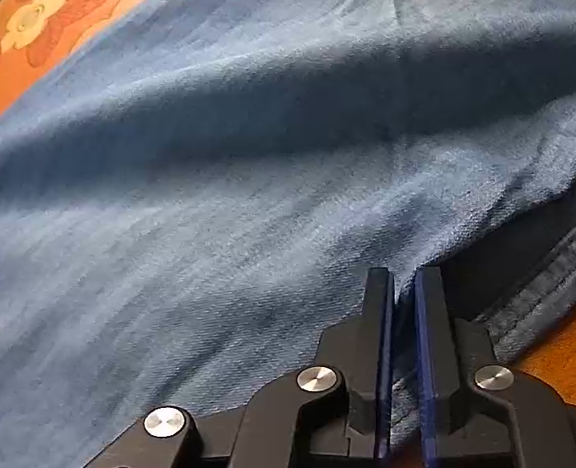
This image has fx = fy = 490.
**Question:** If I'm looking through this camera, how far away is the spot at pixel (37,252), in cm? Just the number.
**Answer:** 17.8

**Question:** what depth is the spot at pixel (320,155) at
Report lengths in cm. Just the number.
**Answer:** 15.2

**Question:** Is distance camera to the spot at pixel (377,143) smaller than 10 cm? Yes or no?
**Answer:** No.

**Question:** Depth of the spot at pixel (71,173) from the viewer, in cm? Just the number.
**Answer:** 18.4

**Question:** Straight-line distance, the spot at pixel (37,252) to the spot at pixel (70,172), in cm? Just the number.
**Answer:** 3.4

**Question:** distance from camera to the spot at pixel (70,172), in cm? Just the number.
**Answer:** 18.4

